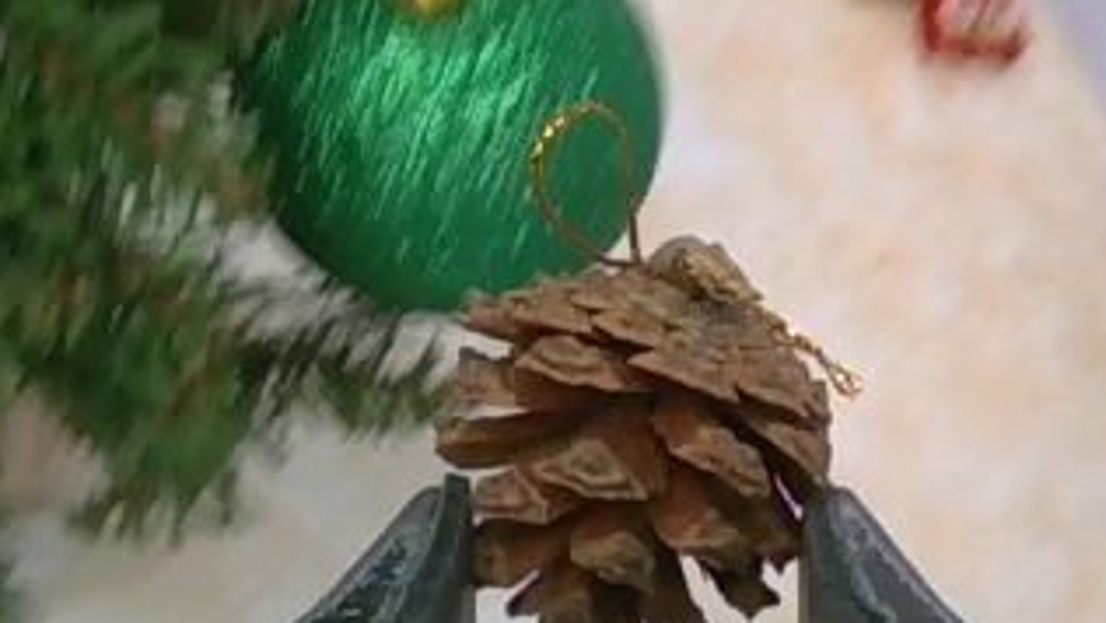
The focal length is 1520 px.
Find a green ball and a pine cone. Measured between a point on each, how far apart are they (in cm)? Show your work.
Green ball: at (460, 33), depth ≈ 24.1 cm
Pine cone: at (645, 442), depth ≈ 13.1 cm
Offset across the image ≈ 6.5 cm
Depth offset = 24.1 − 13.1 = 11.0 cm
Distance = √(offset across the image² + depth offset²) = √(6.5² + 11.0²) = 12.8 cm
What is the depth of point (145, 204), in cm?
21.4
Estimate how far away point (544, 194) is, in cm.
25.4
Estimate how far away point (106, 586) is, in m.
0.493
